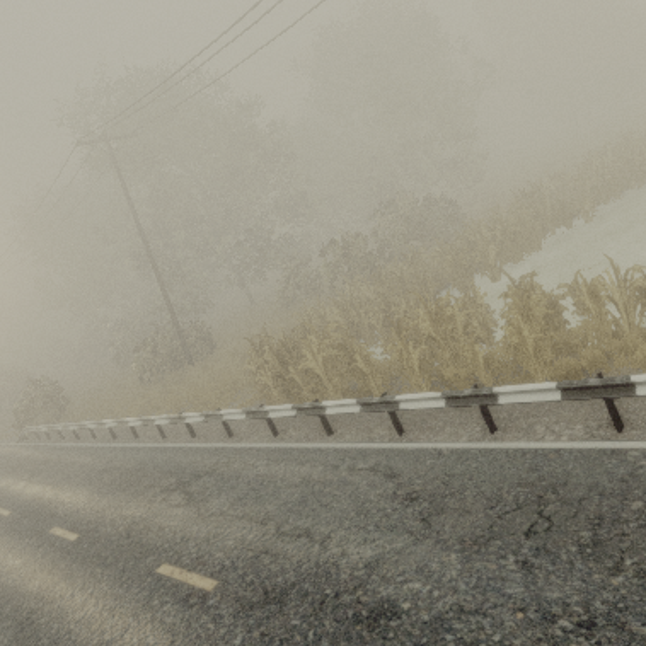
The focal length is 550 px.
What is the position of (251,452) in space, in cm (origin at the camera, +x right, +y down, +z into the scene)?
(-165, 291, 1299)

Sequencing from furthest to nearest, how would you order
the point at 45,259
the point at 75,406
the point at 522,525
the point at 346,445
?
the point at 45,259, the point at 75,406, the point at 346,445, the point at 522,525

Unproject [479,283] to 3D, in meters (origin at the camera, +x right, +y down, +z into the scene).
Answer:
(5.71, -1.52, 19.75)

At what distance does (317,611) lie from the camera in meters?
6.90

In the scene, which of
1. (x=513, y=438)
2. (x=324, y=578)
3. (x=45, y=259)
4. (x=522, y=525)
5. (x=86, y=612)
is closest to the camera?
(x=522, y=525)

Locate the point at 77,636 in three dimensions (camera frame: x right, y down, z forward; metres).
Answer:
(-3.75, 4.72, 8.92)

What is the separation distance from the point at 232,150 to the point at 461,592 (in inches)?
1255

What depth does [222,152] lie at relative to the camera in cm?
3348

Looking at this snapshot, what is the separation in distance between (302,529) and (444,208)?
22.5m

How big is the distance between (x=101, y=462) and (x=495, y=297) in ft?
45.2

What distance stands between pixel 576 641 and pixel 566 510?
5.80ft

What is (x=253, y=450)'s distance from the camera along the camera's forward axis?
13055 mm

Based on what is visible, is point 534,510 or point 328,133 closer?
point 534,510

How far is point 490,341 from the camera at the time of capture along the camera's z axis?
1341cm

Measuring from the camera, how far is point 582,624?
515 cm

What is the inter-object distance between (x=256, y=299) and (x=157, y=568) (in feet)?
111

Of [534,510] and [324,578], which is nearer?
[534,510]

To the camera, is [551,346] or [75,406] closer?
[551,346]

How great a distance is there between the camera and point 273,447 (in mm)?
12703

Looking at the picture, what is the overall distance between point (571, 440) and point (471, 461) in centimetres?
147

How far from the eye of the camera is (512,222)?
744 inches

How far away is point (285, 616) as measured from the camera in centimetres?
709
